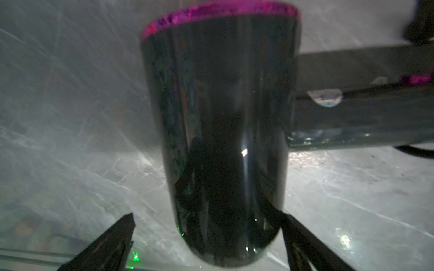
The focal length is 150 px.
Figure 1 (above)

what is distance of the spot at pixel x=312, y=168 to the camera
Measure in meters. Somewhere near 0.131 m.
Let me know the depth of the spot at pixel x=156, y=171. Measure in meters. Roughly 0.151 m.
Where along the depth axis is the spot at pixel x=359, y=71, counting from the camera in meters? Estimated at 0.106 m.
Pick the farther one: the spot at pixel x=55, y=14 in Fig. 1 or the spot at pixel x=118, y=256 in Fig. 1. The spot at pixel x=55, y=14 in Fig. 1 is more distant.
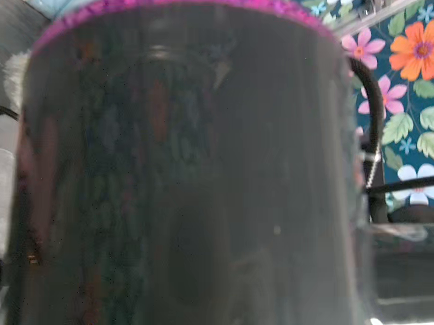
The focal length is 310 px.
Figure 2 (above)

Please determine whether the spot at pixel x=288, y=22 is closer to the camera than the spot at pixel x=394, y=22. yep
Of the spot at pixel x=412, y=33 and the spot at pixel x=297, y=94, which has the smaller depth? The spot at pixel x=297, y=94 is nearer.
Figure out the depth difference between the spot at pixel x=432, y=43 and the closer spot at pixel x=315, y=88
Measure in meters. Roughly 0.617 m farther from the camera.
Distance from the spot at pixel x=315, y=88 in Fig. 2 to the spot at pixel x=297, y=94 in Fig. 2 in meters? My estimate is 0.005 m.
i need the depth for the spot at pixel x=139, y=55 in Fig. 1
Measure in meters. The depth is 0.121 m.
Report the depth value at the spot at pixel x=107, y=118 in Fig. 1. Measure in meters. Close to 0.140 m.
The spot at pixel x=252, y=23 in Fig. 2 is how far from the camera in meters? 0.062 m from the camera.
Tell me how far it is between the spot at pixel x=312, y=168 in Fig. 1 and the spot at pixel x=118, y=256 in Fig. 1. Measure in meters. Roughly 0.151 m in a straight line.
